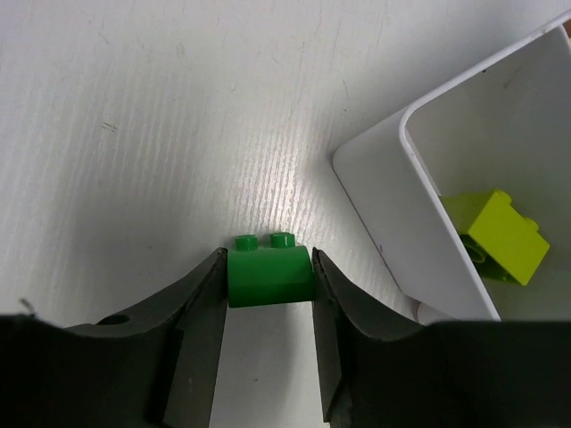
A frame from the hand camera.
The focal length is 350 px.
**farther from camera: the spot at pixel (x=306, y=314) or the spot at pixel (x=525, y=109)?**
Looks like the spot at pixel (x=306, y=314).

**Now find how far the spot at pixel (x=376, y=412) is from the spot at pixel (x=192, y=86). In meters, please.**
Somewhere around 0.154 metres.

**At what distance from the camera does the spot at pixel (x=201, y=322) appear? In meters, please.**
The depth is 0.091 metres.

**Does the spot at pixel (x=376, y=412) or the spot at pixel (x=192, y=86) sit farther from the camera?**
The spot at pixel (x=192, y=86) is the more distant one.

